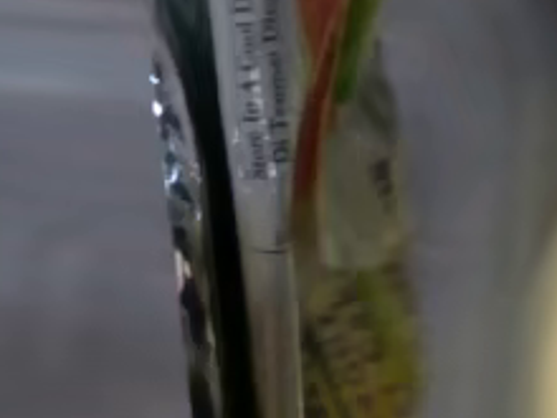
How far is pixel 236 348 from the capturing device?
9.8 cm

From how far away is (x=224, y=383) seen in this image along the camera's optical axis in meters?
0.10

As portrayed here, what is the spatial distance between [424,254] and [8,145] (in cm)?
11.5

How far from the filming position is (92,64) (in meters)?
0.23

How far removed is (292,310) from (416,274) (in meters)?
0.12

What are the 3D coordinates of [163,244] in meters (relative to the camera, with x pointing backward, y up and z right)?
(-0.221, -0.010, -0.031)

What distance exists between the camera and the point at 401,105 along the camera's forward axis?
214 millimetres

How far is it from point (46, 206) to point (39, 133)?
20 mm

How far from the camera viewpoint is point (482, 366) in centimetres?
20.8

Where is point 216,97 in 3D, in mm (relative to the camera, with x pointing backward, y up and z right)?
(-97, 13, -7)

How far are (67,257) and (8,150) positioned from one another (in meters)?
0.03

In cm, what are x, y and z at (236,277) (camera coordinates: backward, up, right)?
(-9.8, -0.8, -0.5)

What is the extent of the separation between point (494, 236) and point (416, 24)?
0.06 meters

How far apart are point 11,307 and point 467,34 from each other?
14.1 cm

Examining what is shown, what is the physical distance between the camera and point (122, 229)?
222mm

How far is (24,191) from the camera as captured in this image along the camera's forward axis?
22.5 cm

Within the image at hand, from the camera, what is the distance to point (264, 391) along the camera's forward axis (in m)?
0.10

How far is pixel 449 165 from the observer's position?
0.695 feet
